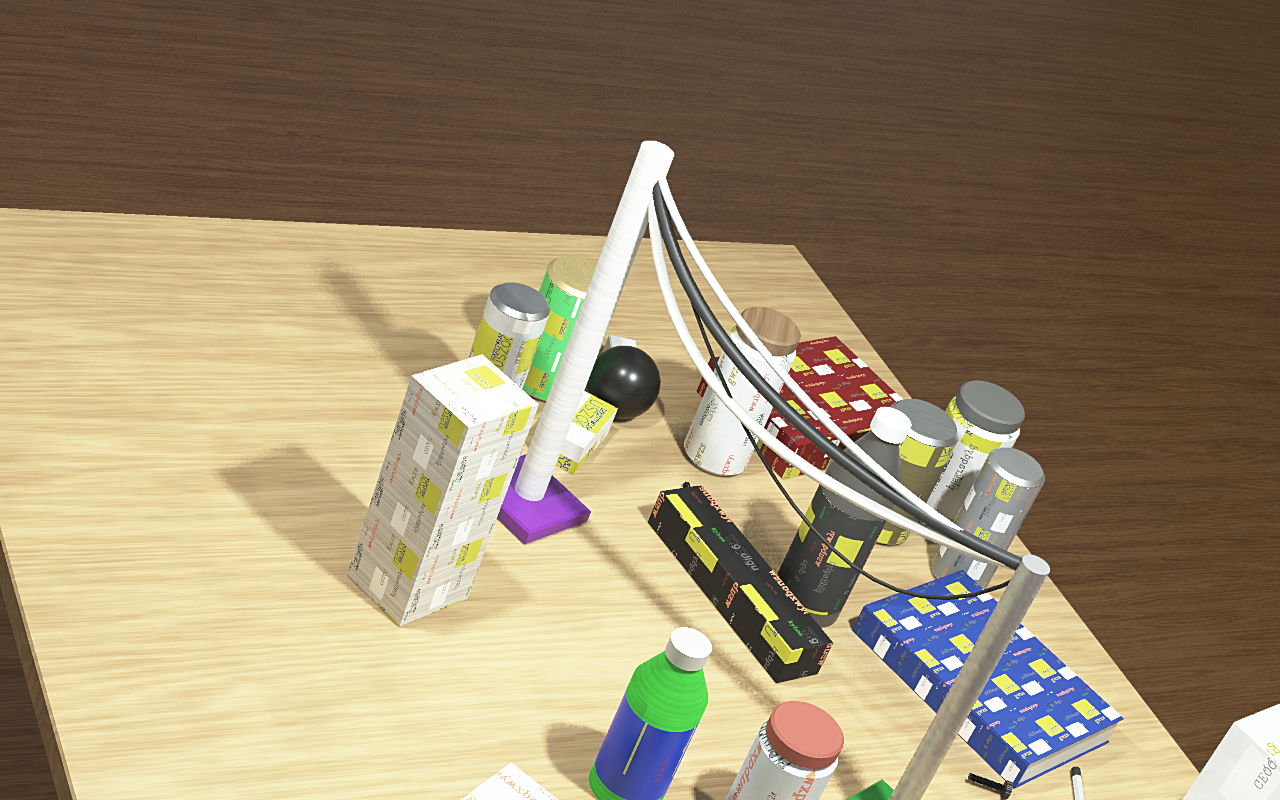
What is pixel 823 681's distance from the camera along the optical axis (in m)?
1.719

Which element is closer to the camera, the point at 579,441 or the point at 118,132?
the point at 579,441

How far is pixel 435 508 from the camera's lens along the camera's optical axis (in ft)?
5.072

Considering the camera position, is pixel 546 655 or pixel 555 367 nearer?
pixel 546 655

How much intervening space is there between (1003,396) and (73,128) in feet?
6.498

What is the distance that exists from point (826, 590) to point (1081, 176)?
297.3 centimetres

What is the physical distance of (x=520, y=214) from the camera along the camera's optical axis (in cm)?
363.6

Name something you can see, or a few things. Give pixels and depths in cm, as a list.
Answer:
- ball [625,380]: 188.3 cm
- jar [713,422]: 187.4 cm

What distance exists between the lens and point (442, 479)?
1.533 metres

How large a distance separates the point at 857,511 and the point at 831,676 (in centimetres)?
13.9

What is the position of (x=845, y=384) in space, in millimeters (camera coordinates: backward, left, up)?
(-2024, -196, 15)

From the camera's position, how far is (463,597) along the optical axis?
1.651 m

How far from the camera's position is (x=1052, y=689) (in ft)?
5.776

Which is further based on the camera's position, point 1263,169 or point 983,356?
point 1263,169

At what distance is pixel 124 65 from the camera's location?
3.609 metres

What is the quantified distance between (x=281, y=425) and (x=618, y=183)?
7.013 ft

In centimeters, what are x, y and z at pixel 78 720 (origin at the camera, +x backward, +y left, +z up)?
(-142.9, 37.9, -21.6)

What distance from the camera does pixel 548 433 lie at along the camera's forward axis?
172.3 centimetres
